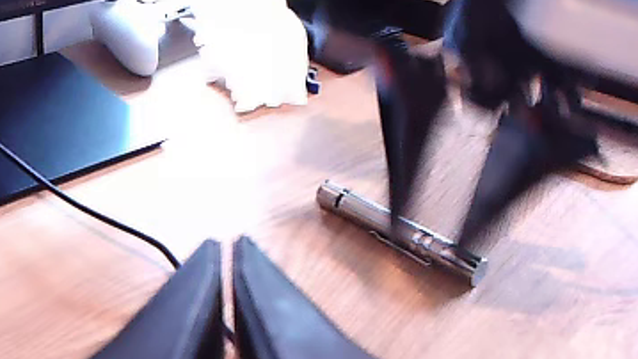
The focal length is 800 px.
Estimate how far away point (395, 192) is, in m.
0.422
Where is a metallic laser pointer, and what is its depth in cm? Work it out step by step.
Position in the image: (422, 244)
Opposite edges: (318, 192), (483, 276)
Apparent size = sqrt((483 - 318)^2 + (276 - 192)^2) = 185 px
Physical size: about 11.3 cm
Depth = focal length * physical size / apparent size = 800 * 11.3 / 185 = 48.9 cm
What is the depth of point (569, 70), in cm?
35.9
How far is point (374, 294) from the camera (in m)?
0.448
